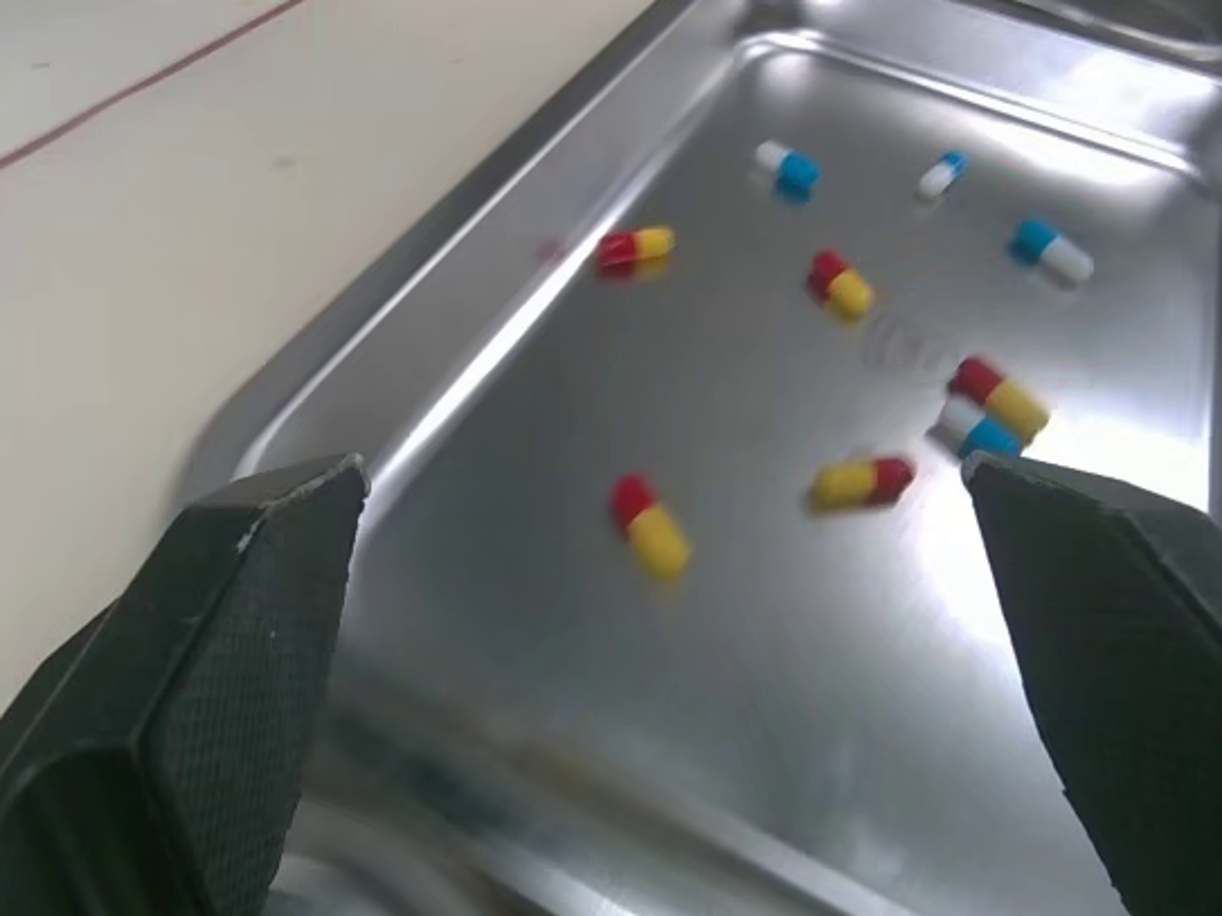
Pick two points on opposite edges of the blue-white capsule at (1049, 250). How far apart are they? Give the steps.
Physical size ≈ 2.2 cm
Edges: (1018, 233), (1091, 274)
Apparent size = √((1091 − 1018)² + (274 − 233)²) = 84 px
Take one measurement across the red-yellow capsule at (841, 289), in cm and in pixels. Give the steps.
Physical size ≈ 1.9 cm
Edges: (814, 262), (865, 313)
Apparent size = √((865 − 814)² + (313 − 262)²) = 72 px
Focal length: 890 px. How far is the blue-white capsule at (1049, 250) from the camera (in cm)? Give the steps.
Distance from the camera = focal length × physical size / apparent size = 890 × 2.2 / 84 = 23.3 cm
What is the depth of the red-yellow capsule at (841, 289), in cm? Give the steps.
Distance from the camera = focal length × physical size / apparent size = 890 × 1.9 / 72 = 23.5 cm
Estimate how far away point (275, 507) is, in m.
0.077
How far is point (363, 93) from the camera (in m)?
0.267
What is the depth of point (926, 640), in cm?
16.5
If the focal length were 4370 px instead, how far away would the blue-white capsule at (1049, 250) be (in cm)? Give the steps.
Distance from the camera = focal length × physical size / apparent size = 4370 × 2.2 / 84 = 114.5 cm
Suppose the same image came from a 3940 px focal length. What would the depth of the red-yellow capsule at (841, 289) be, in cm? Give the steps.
Distance from the camera = focal length × physical size / apparent size = 3940 × 1.9 / 72 = 104.0 cm
